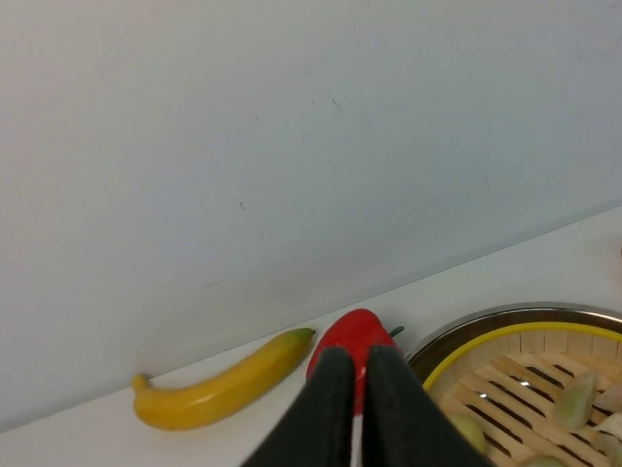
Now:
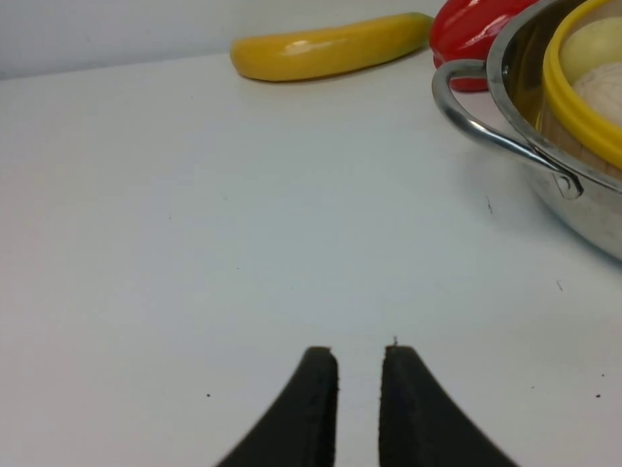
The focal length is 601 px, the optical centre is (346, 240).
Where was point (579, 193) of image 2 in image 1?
out of view
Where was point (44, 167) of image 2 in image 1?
out of view
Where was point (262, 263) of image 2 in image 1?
out of view
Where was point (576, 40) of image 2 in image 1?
hidden
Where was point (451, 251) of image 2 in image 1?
out of view
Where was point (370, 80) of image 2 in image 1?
[265, 405]
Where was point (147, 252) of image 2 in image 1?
out of view
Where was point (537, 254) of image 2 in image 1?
out of view
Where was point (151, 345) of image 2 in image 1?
out of view
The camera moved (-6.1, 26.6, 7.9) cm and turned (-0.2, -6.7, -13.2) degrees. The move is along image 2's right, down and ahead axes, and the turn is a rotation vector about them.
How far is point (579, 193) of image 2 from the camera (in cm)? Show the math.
In image 1: out of view, so can't triangulate
Depth by eye ~ 27.3 cm
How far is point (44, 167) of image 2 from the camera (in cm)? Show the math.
In image 1: out of view, so can't triangulate
Depth by eye ~ 43.3 cm
